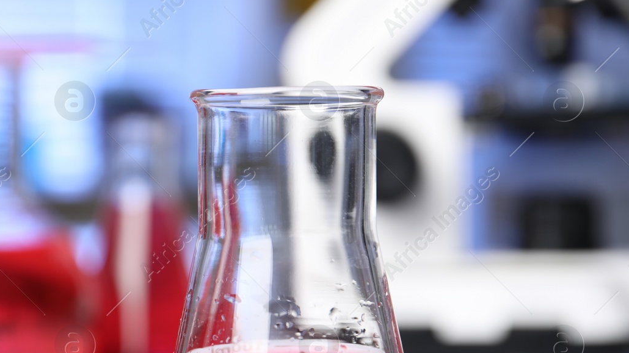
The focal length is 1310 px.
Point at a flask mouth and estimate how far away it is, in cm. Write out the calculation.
Pixel: (290, 95)
Edge pixels: (190, 99), (382, 93)
Span in the image = √((382 − 190)² + (99 − 93)²) = 192 px
Actual span ≈ 3.6 cm
Distance = focal length × actual span ÷ span in the image = 1310 × 3.6 ÷ 192 = 24.6 cm
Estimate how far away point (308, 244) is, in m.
0.254
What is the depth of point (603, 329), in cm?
44.1
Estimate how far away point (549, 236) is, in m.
0.478
